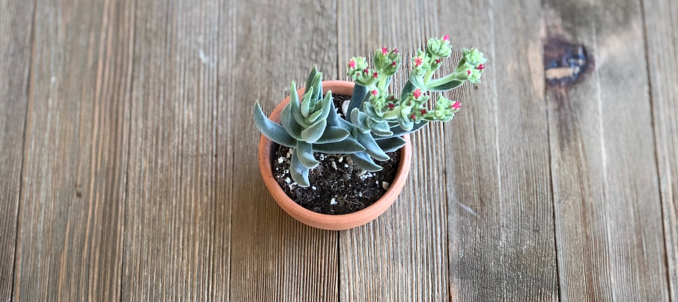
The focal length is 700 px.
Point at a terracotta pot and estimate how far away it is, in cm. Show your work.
Pixel: (324, 218)
Opposite edges: (259, 140), (388, 207)
Size in pixels = √((388 - 259)² + (207 - 140)²) = 145 px
Physical size ≈ 10.6 cm
Depth = focal length · physical size / size in pixels = 700 · 10.6 / 145 = 51.2 cm
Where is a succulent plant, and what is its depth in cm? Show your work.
Pixel: (368, 108)
Opposite edges: (278, 143), (484, 60)
Size in pixels = √((484 - 278)² + (143 - 60)²) = 222 px
Physical size ≈ 14.3 cm
Depth = focal length · physical size / size in pixels = 700 · 14.3 / 222 = 45.1 cm
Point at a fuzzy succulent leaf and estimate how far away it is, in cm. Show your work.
Pixel: (340, 146)
Opposite edges: (313, 148), (362, 145)
Size in pixels = √((362 - 313)² + (148 - 145)²) = 49 px
Physical size ≈ 3.3 cm
Depth = focal length · physical size / size in pixels = 700 · 3.3 / 49 = 47.1 cm
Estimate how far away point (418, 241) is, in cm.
58.1
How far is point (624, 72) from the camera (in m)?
0.628
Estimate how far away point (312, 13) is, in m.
0.629
